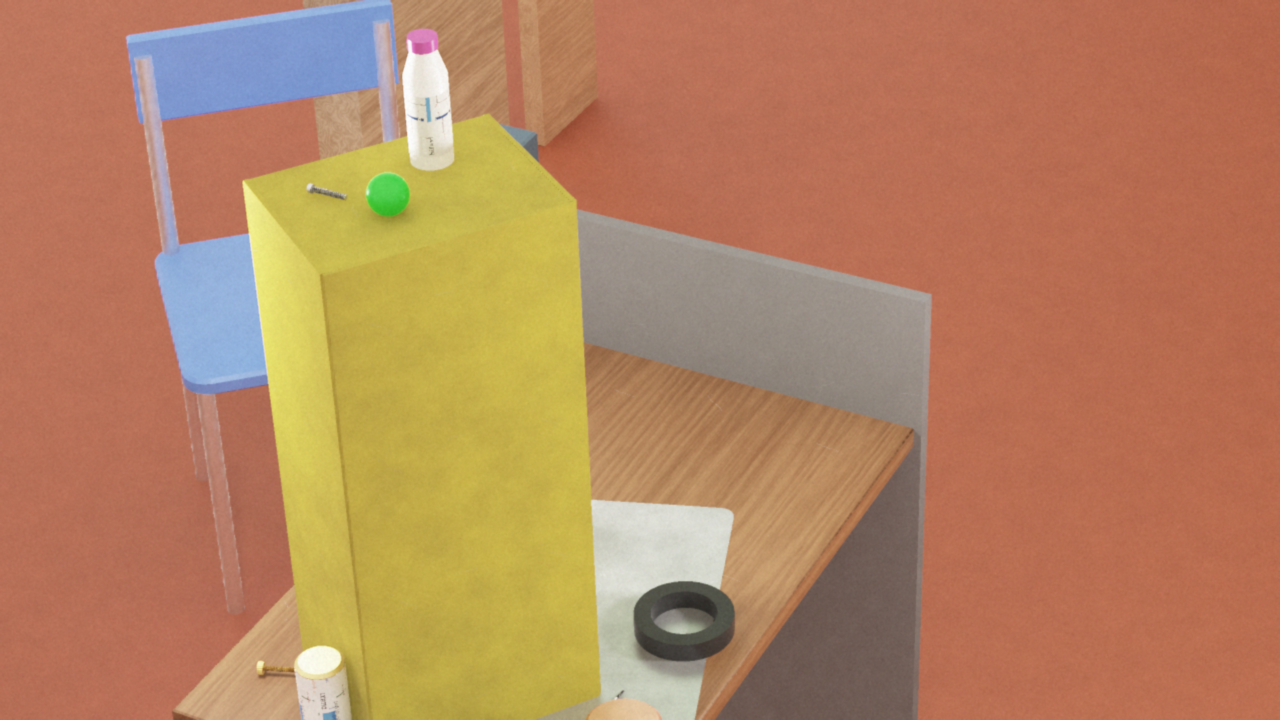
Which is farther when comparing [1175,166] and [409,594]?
[1175,166]

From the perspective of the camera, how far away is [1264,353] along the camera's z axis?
16.506 ft

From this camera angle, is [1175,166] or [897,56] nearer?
[1175,166]

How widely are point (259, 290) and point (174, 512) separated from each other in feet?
6.433

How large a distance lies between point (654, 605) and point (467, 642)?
30.4 cm

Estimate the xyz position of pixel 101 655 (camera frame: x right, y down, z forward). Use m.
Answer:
(-0.857, 0.470, 4.423)

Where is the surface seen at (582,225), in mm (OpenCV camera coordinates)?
(-74, -173, 3565)

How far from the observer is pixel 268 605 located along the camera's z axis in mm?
4515

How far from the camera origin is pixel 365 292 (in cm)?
265.8

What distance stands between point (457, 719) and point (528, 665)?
0.096 metres

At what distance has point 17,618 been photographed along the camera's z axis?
14.788 ft

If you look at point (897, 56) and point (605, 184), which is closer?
point (605, 184)

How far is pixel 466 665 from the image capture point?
2.960 metres

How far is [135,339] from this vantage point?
5.185 m

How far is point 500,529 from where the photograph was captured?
2887mm

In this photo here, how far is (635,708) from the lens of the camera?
3005 millimetres

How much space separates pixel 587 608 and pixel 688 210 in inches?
101.48
